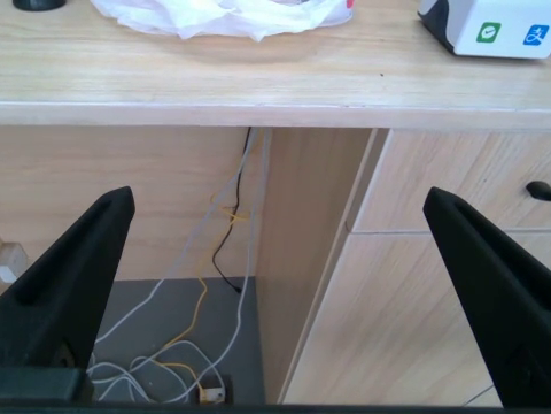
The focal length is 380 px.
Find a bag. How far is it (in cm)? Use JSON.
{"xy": [256, 18], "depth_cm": 30.8}
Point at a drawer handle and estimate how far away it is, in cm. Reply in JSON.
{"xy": [542, 191], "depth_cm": 35.6}
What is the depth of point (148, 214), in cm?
101.9
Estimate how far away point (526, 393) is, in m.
0.081
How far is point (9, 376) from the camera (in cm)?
6.4
